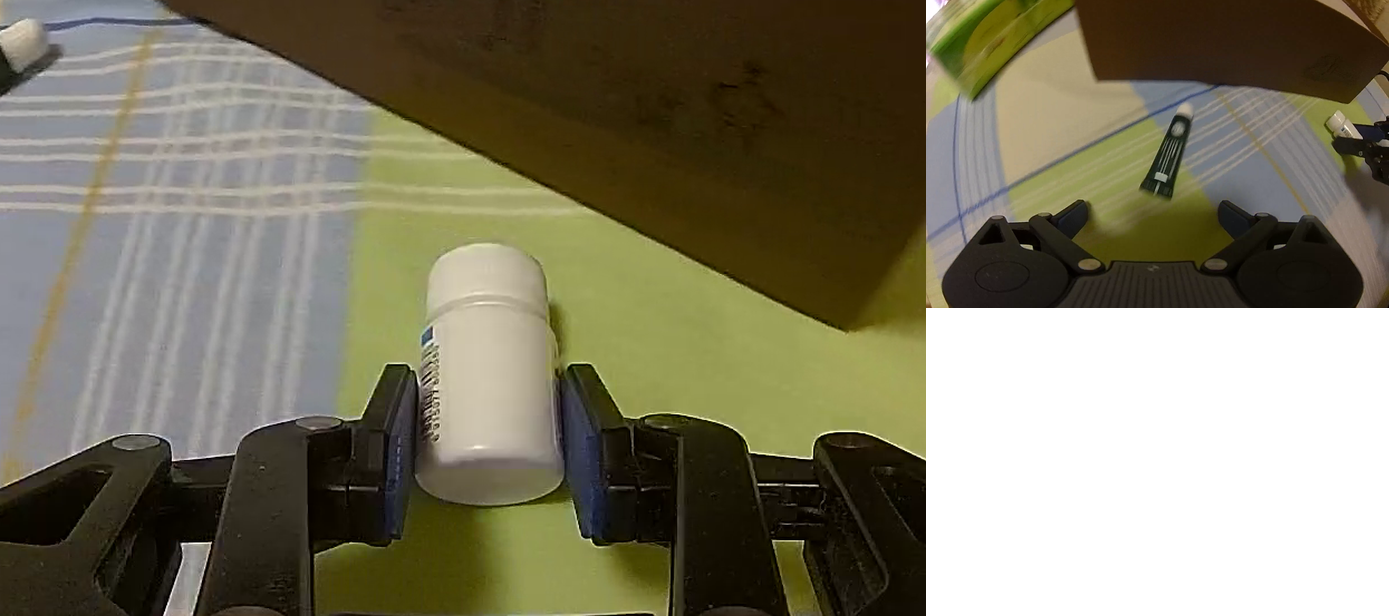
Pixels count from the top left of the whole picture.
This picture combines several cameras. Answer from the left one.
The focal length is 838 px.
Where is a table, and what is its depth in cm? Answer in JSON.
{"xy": [224, 174], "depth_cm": 21.6}
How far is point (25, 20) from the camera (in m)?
0.24
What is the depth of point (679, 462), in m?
0.09
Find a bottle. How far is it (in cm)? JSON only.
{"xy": [489, 376], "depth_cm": 13.1}
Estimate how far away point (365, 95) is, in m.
0.23
